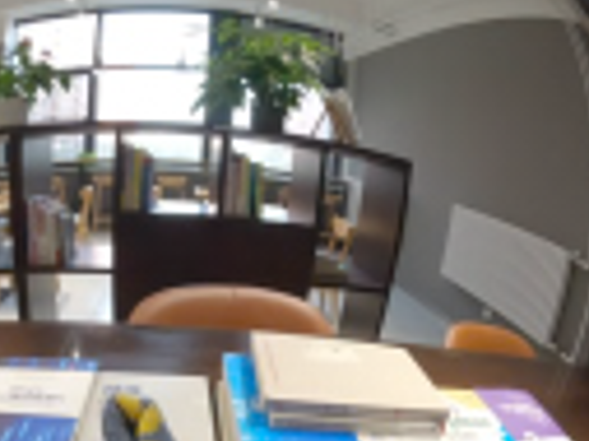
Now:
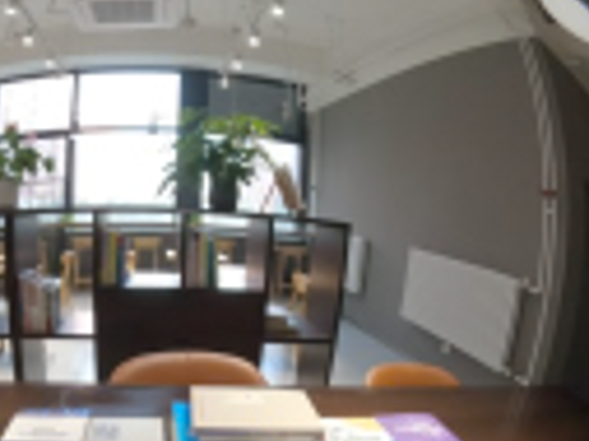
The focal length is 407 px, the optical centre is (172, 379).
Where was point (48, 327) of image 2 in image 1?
[59, 259]
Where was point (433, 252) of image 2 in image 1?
[480, 212]
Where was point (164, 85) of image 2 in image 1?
[193, 25]
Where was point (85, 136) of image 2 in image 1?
[109, 73]
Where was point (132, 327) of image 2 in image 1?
[158, 260]
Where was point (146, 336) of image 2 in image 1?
[174, 272]
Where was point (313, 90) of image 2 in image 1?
[350, 39]
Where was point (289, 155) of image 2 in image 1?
hidden
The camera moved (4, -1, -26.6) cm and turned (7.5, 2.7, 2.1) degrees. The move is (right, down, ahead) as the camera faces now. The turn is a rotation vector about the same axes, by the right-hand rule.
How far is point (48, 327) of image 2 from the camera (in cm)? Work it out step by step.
Match in image 1: (59, 259)
Lens distortion: too large to triangulate
Depth ≈ 177.4 cm
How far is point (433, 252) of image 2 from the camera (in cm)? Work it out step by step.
Match in image 1: (480, 212)
Lens distortion: too large to triangulate
Depth ≈ 293.6 cm
